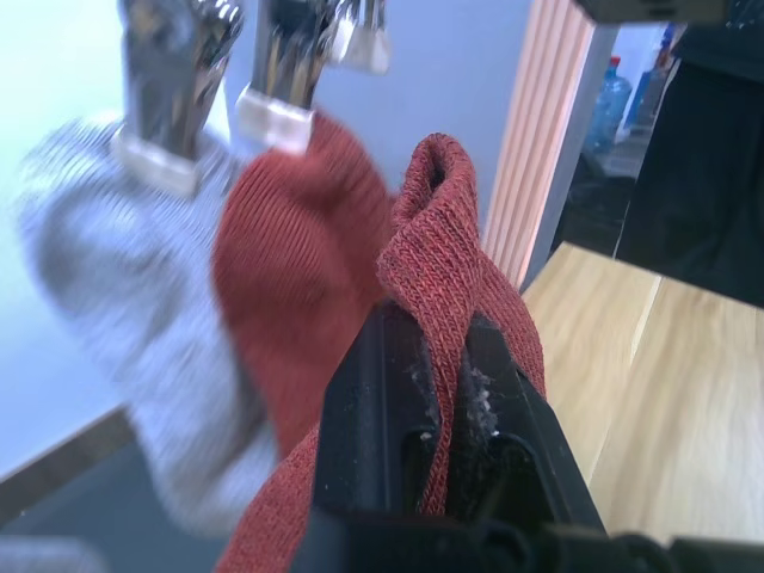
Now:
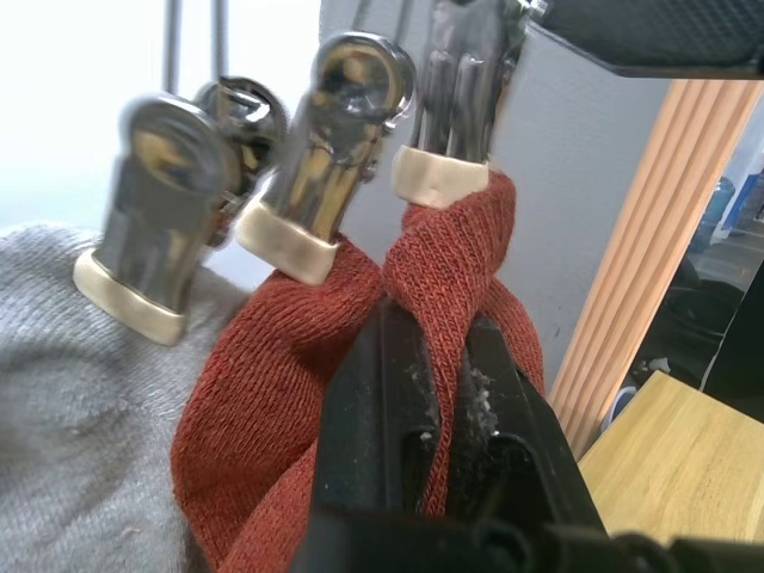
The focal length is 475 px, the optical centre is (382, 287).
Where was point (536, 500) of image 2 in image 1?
on the gripper
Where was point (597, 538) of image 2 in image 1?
on the gripper
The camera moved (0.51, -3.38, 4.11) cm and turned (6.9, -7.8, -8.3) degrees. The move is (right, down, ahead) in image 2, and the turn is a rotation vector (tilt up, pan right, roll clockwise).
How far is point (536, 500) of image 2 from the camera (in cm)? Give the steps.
In image 1: it moves with the camera, so can't triangulate
Depth ≈ 5.8 cm
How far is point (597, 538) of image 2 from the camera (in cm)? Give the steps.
In image 1: it moves with the camera, so can't triangulate
Depth ≈ 5.1 cm
